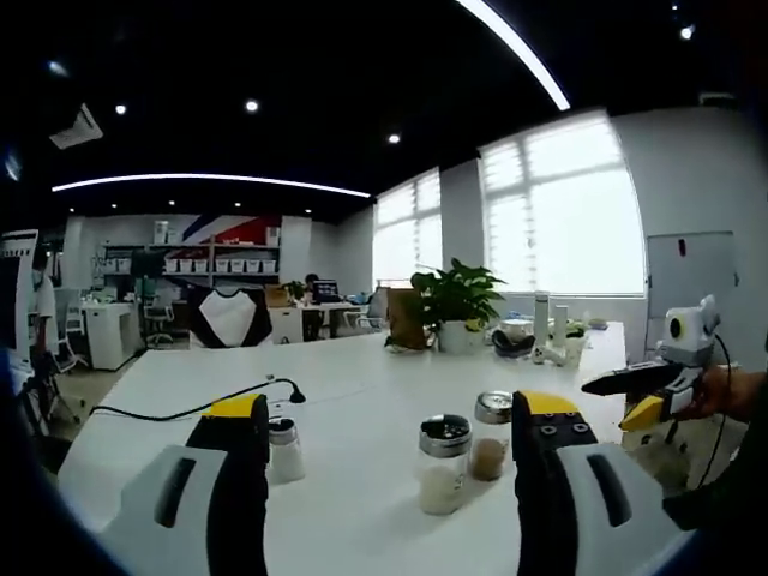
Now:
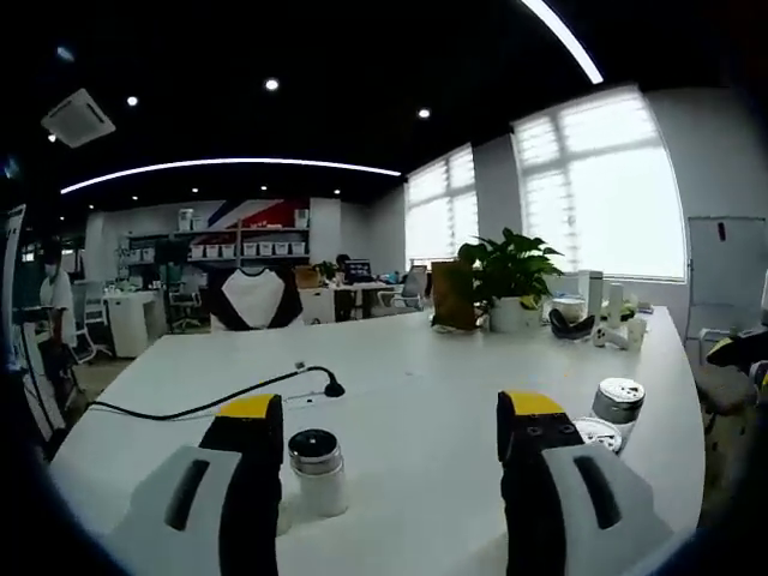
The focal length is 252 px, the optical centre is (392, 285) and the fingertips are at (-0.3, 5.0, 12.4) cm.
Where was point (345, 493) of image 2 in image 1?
[302, 466]
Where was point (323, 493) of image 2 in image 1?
[287, 462]
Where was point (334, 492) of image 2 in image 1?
[293, 463]
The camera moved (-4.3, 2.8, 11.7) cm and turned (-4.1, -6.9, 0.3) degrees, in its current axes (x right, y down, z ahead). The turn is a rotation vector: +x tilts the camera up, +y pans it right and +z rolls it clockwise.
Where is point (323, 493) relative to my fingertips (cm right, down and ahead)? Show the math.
In image 1: (287, 462)
Lens distortion: noticeable, but triangulation still works here
Corrected for the turn = (287, 462) rotated by (4.1, 6.9, -0.3) degrees = (326, 430)
Shift in y = 430 − 493 = -63 px
Pixels from centre = 430 − 285 = 145 px
Depth = (focal length × move down − pixels from centre × move ahead) / shift = (252 × 2.8 − 145 × 11.7) / (-63) = (705.6 − 1696.5) / (-63) = -990.9 / (-63) = 15.7 cm
Right of the camera ≈ -6.1 cm
Down from the camera ≈ 18.2 cm
From the fingertips = (right, down, depth) − fingertips = (-6.1, 18.2, 15.7) − (-0.3, 5.0, 12.4) = (-5.8, 13.2, 3.3) cm
Would closing now pinch that exact spot? no
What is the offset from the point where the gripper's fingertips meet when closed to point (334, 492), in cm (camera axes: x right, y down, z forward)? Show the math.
In image 1: (293, 463)
Lens distortion: noticeable, but triangulation still works here
Corrected for the turn = (293, 463) rotated by (4.1, 6.9, -0.3) degrees = (331, 432)
Shift in y = 432 − 492 = -60 px
Pixels from centre = 432 − 285 = 147 px
Depth = (focal length × move down − pixels from centre × move ahead) / shift = (252 × 2.8 − 147 × 11.7) / (-60) = (705.6 − 1719.9) / (-60) = -1014.3 / (-60) = 16.9 cm
Right of the camera ≈ -5.4 cm
Down from the camera ≈ 19.1 cm
From the fingertips = (right, down, depth) − fingertips = (-5.4, 19.1, 16.9) − (-0.3, 5.0, 12.4) = (-5.1, 14.1, 4.5) cm
Would closing now pinch that exact spot? no
